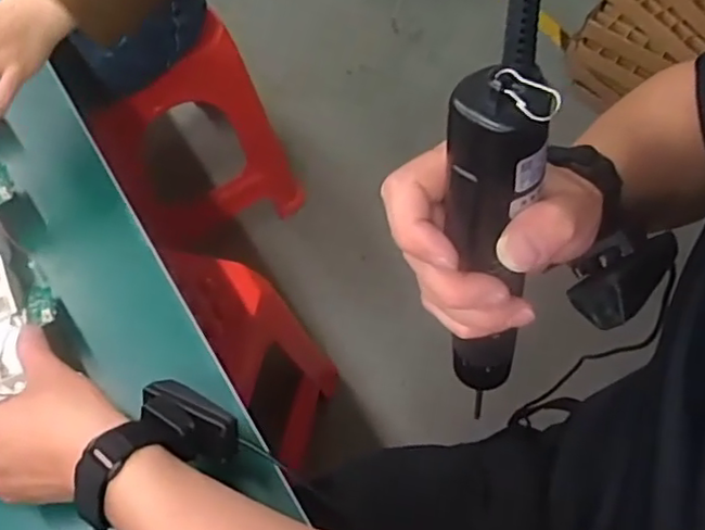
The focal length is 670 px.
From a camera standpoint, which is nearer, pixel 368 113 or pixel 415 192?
pixel 415 192

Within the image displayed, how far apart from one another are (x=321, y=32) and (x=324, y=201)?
0.461 metres

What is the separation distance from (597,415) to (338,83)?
1163 millimetres

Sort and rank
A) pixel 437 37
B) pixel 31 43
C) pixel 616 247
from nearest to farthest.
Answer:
1. pixel 616 247
2. pixel 31 43
3. pixel 437 37

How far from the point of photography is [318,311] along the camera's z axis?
133.2 centimetres

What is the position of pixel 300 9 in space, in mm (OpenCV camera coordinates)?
(-124, -617, 1627)

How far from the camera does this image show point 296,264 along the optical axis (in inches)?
53.70

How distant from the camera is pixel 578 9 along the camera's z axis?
5.965ft

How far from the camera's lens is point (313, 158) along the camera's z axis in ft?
4.659

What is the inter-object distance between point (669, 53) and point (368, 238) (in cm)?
67.6

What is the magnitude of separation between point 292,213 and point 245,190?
13.1 cm

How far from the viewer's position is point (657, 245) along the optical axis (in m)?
0.373

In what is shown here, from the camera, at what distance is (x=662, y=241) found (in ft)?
1.239

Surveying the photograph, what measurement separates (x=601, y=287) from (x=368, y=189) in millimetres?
1089

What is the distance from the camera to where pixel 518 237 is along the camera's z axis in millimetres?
263

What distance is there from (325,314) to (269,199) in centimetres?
25.9

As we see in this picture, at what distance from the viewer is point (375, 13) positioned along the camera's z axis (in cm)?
163.4

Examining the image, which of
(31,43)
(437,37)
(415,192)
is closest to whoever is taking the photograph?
(415,192)

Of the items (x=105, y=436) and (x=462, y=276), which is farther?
(x=105, y=436)

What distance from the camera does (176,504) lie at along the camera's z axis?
1.196 feet

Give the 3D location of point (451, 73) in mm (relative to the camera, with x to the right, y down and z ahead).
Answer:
(228, -439, 1545)

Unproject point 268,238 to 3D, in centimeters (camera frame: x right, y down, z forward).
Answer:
(-17.0, -5.4, 136.3)

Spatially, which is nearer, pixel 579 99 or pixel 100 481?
pixel 100 481
